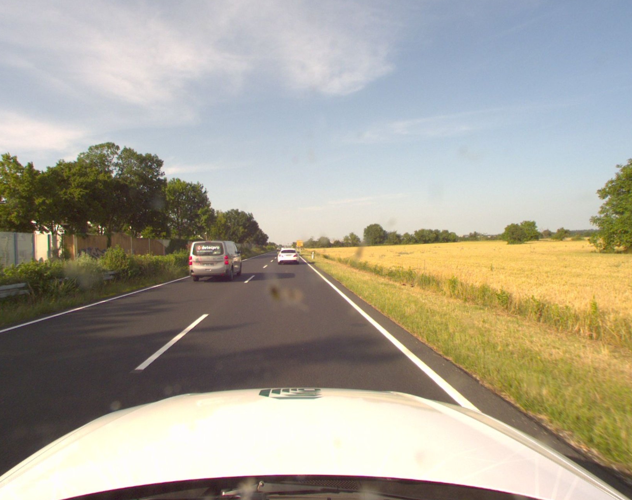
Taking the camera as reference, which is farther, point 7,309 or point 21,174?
point 21,174

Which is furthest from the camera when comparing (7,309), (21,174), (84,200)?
(84,200)

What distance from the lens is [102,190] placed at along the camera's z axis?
38.5 meters

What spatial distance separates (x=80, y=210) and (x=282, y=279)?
94.1 feet

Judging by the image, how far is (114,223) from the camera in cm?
4920

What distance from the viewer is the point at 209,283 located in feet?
54.3

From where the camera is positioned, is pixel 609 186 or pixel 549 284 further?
pixel 609 186

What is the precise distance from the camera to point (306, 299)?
36.6 ft

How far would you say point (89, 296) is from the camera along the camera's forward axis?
37.0ft

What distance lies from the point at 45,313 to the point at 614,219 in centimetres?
4936

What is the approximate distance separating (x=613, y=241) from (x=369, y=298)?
143 ft

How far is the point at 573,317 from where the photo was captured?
985 cm

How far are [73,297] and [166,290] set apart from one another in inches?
136

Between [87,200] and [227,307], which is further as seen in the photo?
[87,200]

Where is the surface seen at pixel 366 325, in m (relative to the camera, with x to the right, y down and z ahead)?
(0.93, 1.44, 7.45)

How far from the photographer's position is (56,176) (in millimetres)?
37395

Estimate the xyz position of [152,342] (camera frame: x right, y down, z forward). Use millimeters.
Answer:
(-2745, 1506, 6034)

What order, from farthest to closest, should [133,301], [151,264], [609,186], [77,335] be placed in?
[609,186] > [151,264] > [133,301] > [77,335]

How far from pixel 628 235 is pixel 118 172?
5869cm

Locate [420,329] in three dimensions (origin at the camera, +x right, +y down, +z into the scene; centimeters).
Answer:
(176, 136, 671)

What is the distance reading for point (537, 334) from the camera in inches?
327

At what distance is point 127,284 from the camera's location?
14.7m

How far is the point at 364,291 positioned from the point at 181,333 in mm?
6588
